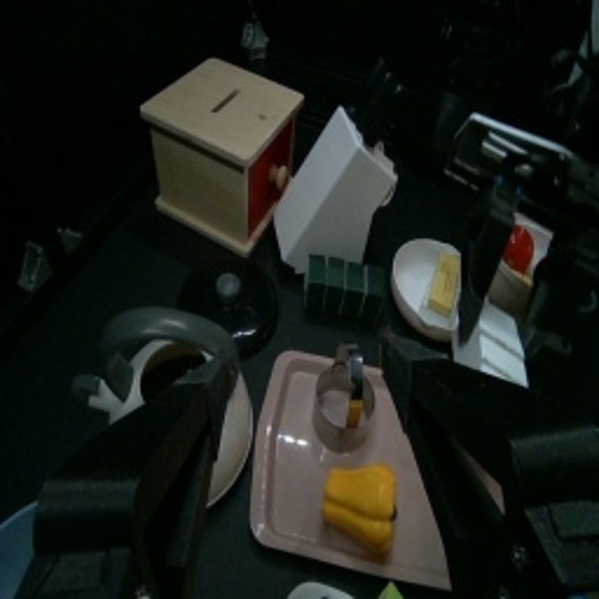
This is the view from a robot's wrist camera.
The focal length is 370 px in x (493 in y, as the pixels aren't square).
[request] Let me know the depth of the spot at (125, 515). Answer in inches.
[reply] 2.2 in
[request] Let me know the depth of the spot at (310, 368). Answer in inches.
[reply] 15.7 in
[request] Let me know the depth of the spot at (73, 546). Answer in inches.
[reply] 2.2 in
